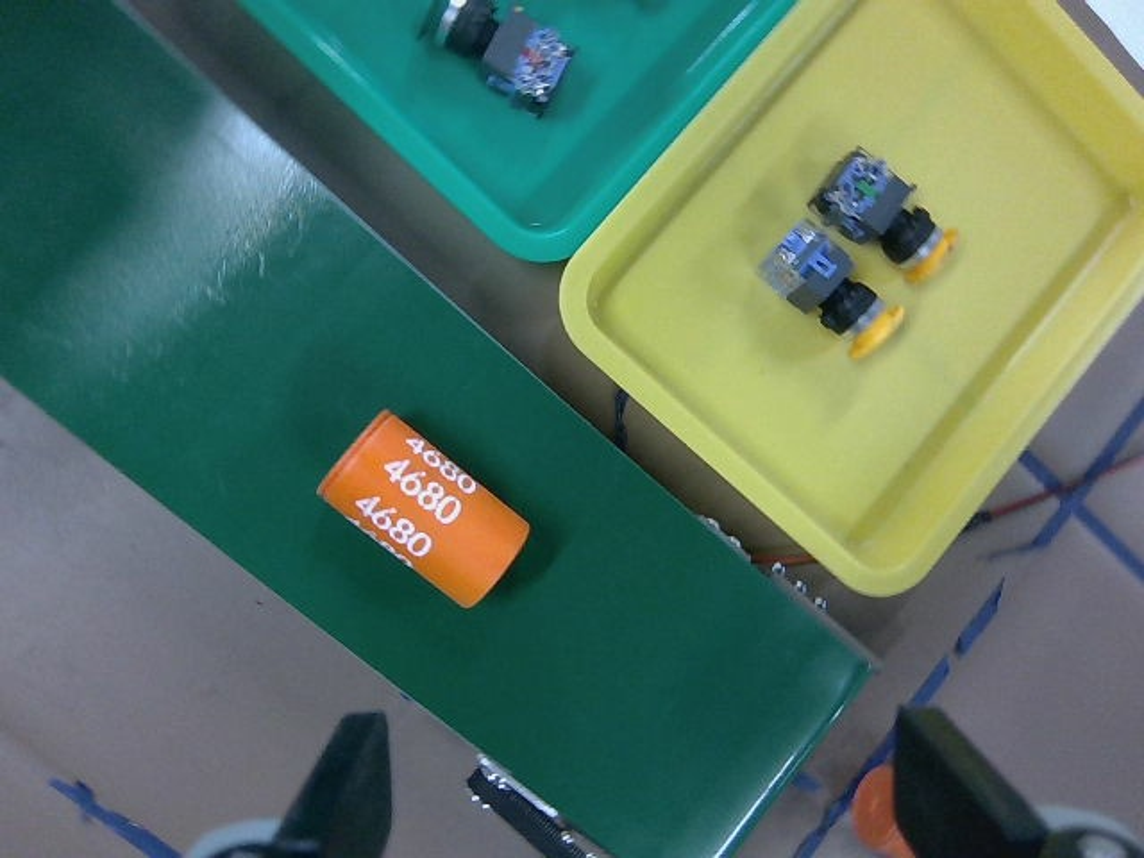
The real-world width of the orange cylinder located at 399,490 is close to 1.8 inches.
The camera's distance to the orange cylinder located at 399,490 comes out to 13.6 inches.
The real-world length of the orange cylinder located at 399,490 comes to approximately 3.3 inches.
